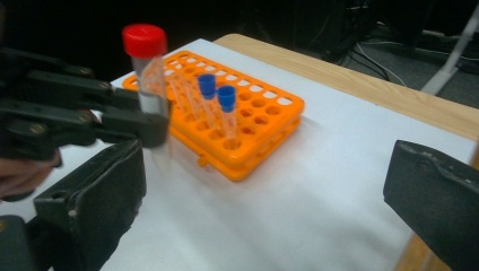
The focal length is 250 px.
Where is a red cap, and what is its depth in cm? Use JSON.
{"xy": [144, 36], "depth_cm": 12.7}
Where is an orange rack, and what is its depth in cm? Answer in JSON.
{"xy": [270, 108], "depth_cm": 28.6}
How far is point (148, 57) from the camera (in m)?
0.132
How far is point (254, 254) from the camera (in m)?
0.217
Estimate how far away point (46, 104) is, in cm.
16.5
